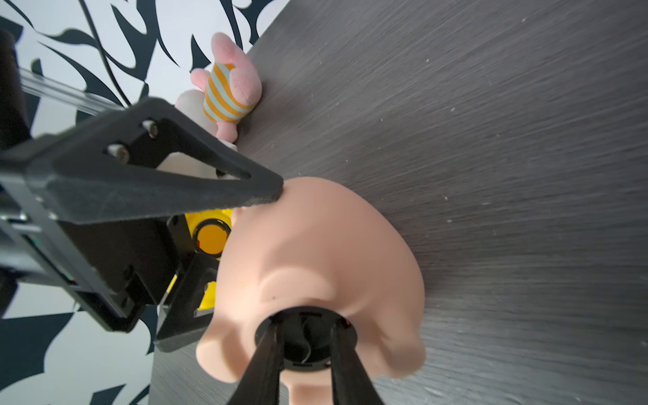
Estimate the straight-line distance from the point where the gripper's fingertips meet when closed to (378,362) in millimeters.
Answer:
33

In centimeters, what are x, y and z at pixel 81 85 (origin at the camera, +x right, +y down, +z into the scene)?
(-55.6, -26.6, 54.3)

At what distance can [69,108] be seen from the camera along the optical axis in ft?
1.809

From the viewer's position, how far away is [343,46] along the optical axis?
24.7 cm

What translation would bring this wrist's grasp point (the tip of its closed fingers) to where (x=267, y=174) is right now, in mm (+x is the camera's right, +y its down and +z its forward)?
(-22, -64, 12)

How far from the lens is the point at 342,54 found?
24.7 cm

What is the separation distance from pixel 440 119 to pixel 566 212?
8.6 centimetres

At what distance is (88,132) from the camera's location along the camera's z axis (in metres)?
0.082

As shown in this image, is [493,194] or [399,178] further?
[399,178]

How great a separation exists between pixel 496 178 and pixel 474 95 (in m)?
0.055

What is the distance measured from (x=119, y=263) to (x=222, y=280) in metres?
0.054

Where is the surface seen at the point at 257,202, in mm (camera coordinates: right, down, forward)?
(-25, -1, 101)

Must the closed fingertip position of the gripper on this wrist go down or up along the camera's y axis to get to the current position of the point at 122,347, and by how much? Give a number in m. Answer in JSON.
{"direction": "down", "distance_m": 0.280}

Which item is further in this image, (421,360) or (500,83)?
(500,83)

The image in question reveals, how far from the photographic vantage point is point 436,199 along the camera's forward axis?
0.156 meters

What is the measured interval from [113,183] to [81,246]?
0.035 metres

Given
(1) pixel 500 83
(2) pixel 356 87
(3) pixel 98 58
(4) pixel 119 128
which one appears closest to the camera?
(4) pixel 119 128

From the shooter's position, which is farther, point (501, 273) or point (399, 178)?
point (399, 178)

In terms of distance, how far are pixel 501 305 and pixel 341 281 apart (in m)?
0.102

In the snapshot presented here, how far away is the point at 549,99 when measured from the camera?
12.4 centimetres

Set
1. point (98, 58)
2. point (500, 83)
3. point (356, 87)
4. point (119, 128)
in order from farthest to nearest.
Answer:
point (98, 58), point (356, 87), point (500, 83), point (119, 128)

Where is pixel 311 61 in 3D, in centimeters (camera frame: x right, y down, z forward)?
(-0.3, -16.7, 28.5)

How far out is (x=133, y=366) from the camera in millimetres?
570

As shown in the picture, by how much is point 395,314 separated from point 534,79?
0.147 m

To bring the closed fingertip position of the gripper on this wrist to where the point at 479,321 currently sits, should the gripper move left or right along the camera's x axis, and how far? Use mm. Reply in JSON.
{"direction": "right", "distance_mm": 94}

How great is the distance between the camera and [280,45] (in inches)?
13.66

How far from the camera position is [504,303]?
0.404ft
